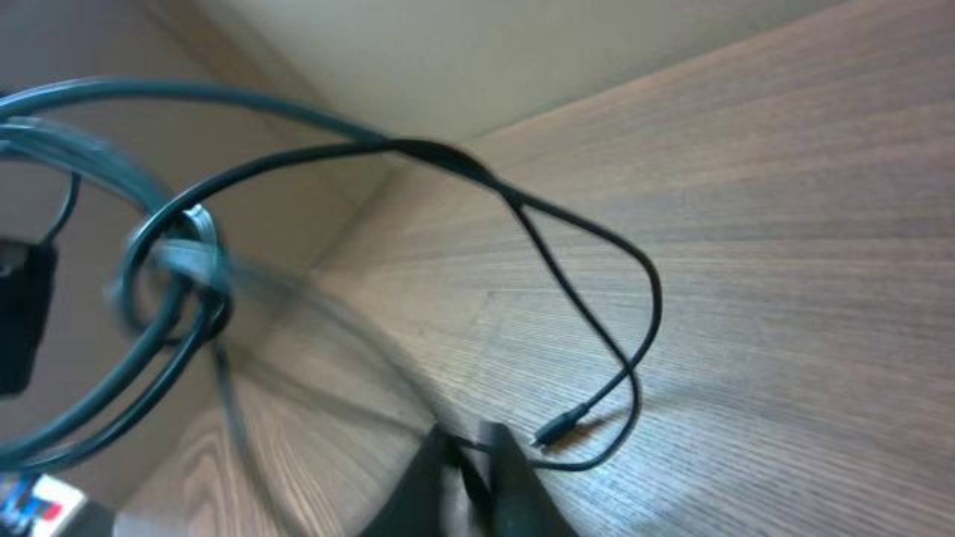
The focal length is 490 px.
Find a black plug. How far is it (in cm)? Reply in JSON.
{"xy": [561, 424], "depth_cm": 27.6}
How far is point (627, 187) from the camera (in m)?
0.391
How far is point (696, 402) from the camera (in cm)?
23.4
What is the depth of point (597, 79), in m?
0.552
